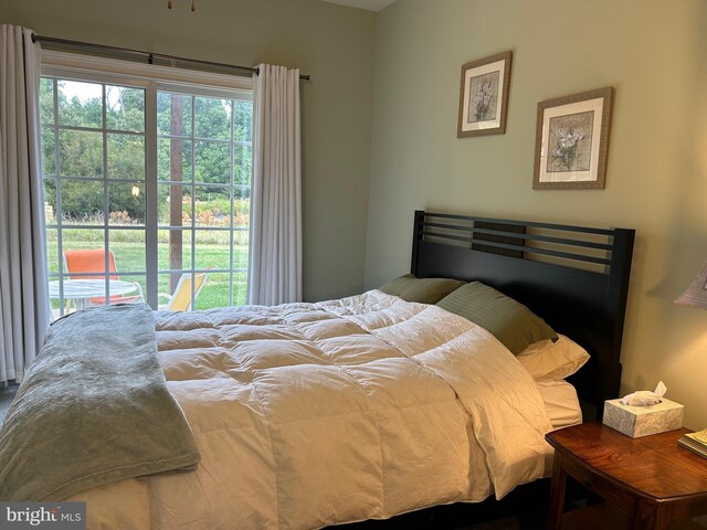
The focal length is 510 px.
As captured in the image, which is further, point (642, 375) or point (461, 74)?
point (461, 74)

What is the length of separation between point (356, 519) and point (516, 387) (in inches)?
29.9

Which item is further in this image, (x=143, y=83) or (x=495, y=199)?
(x=143, y=83)

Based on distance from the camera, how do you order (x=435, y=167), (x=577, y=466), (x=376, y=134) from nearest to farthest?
(x=577, y=466), (x=435, y=167), (x=376, y=134)

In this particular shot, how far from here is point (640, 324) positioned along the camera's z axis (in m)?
2.04

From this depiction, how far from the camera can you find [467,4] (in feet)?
9.84

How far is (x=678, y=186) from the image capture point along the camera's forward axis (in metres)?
1.90

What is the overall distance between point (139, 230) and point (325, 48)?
192 centimetres

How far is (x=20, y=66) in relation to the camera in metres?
3.00

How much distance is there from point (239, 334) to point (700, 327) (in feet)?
6.00

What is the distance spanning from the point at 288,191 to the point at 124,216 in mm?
1144

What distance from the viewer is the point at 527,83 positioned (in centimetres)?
259

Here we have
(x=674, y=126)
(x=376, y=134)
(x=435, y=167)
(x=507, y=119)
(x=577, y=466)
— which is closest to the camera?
(x=577, y=466)

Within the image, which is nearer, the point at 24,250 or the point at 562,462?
the point at 562,462

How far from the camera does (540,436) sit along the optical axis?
1.86 m

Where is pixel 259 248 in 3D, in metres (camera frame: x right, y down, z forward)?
(-0.69, -0.12, 3.71)

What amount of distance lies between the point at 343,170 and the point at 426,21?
1227mm

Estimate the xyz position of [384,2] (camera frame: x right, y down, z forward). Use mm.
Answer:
(234, -1948, 3773)

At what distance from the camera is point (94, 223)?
342cm

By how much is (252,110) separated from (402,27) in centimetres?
124

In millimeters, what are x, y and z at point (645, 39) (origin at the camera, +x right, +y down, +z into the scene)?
(1156, -894, 2010)

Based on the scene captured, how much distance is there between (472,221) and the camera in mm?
2939

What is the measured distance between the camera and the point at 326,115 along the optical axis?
3.91m
